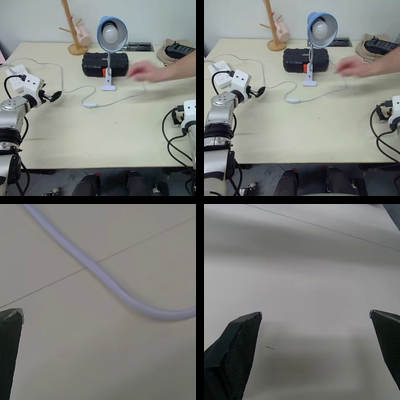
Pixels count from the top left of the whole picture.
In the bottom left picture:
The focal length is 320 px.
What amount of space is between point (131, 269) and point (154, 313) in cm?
3.4

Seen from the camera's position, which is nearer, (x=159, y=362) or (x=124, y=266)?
(x=159, y=362)

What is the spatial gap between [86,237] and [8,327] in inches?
5.16

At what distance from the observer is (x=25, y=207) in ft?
0.811

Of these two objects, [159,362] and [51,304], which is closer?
[159,362]

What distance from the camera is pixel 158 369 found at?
0.470ft

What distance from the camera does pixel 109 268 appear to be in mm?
189

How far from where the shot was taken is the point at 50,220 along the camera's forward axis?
0.231 m

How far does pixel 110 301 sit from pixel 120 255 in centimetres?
3.3

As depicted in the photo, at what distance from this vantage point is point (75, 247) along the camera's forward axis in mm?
207

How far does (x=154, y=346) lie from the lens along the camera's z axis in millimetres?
152

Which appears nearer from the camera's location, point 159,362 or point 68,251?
point 159,362

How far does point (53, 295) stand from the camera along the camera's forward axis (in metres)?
0.191

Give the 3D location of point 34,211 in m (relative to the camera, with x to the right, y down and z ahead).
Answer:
(-0.047, -0.068, 0.239)

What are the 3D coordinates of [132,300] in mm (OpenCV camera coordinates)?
(18, -1, 168)

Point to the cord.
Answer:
(51, 231)

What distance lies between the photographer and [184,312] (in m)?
0.155

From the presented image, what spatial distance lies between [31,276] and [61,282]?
0.023m
